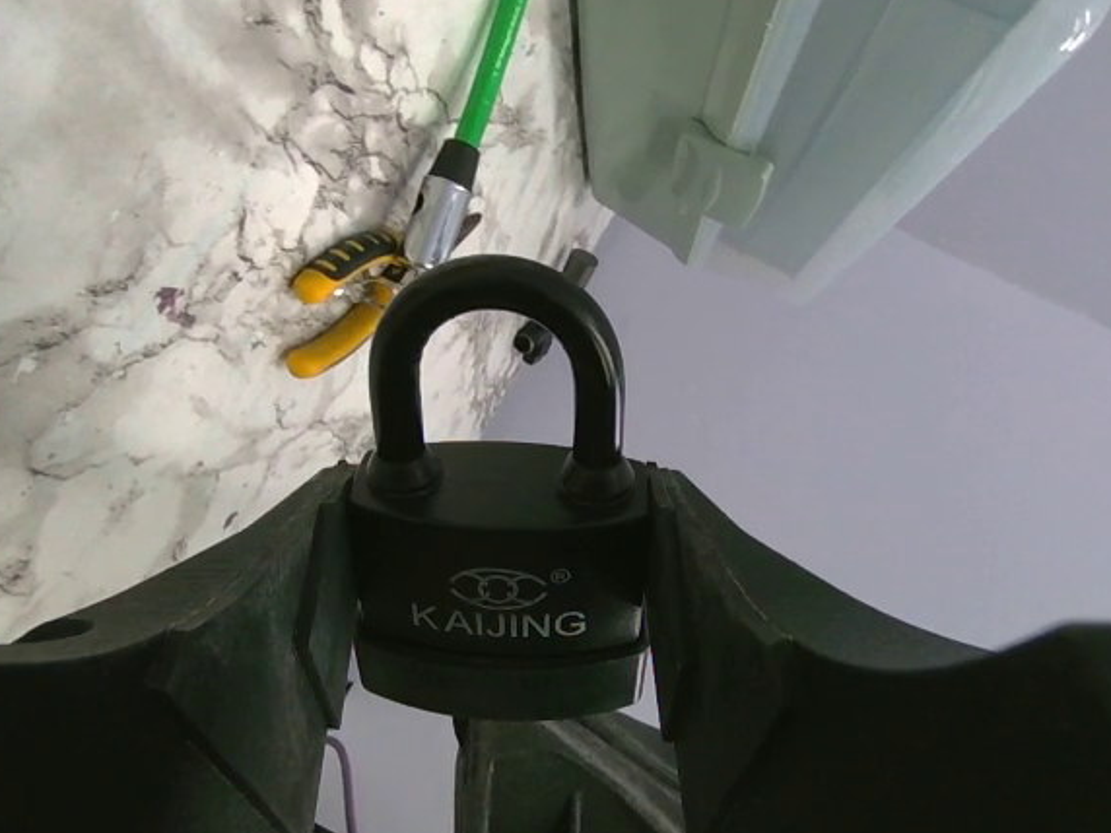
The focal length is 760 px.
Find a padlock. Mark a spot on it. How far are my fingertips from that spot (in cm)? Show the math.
Where the fingertips would meet: at (504, 486), depth ~ 14.9 cm
Padlock: at (500, 554), depth ~ 12.4 cm
Ahead = object depth - fingertip depth = 12.4 - 14.9 = -2.5 cm
Right of the fingertips ~ 0.0 cm
Down from the fingertips ~ 0.8 cm
Straight-line distance = sqrt(ahead**2 + right**2 + down**2) = sqrt((-2.5)**2 + 0.0**2 + 0.8**2) = 2.6 cm
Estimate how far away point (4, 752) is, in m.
0.052
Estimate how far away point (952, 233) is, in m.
0.822
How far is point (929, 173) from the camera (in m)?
0.390
